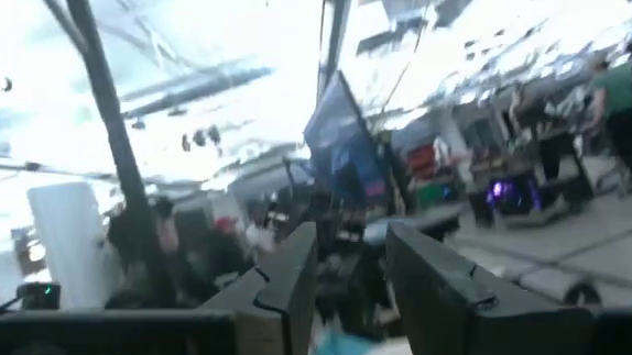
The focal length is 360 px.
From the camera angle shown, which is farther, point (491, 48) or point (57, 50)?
point (491, 48)

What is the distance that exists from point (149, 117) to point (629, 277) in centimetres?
510.8

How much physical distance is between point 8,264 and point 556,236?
236.95 inches

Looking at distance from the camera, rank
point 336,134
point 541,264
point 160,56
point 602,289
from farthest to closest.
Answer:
point 160,56 > point 541,264 > point 602,289 > point 336,134

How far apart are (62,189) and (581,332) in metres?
5.162

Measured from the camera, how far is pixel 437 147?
486.7cm

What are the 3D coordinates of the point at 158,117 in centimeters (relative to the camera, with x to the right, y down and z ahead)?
(-206.9, -79.5, 466.7)

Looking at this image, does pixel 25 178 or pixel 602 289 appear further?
pixel 25 178

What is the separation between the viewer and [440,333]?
0.077 meters

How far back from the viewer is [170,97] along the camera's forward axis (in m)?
4.449

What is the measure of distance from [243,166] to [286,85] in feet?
3.922

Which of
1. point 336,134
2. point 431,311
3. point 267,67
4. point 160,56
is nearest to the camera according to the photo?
point 431,311

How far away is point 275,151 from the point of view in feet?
15.214

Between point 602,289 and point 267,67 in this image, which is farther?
point 267,67

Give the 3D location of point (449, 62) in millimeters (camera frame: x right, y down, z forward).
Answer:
(1743, -1507, 4619)

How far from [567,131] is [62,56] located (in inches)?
221.07

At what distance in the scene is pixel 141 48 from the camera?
3.677 m

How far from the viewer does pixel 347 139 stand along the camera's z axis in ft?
4.090

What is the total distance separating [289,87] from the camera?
4.380m

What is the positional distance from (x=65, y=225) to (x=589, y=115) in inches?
248.77

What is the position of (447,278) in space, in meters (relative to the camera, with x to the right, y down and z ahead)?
(0.027, 0.020, 0.072)

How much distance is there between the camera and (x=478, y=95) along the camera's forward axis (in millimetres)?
4610

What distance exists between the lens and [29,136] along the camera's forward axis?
13.403 feet
